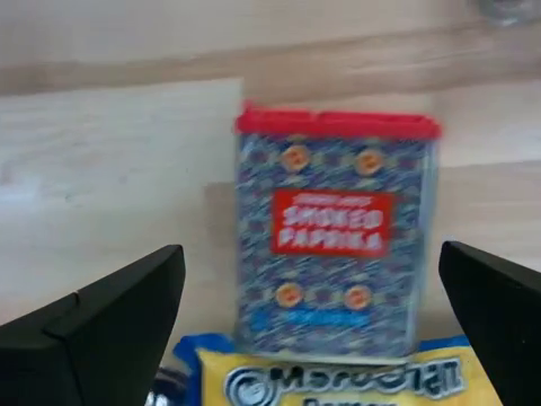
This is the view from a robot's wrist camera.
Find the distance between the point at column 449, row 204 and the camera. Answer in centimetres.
~15.7 centimetres

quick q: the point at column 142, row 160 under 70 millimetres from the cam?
nope

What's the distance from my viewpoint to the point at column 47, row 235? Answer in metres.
~0.168 metres

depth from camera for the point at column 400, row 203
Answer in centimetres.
~10.6 centimetres

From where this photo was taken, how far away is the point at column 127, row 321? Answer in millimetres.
~77 millimetres

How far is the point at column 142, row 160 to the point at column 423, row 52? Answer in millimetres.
~126 millimetres

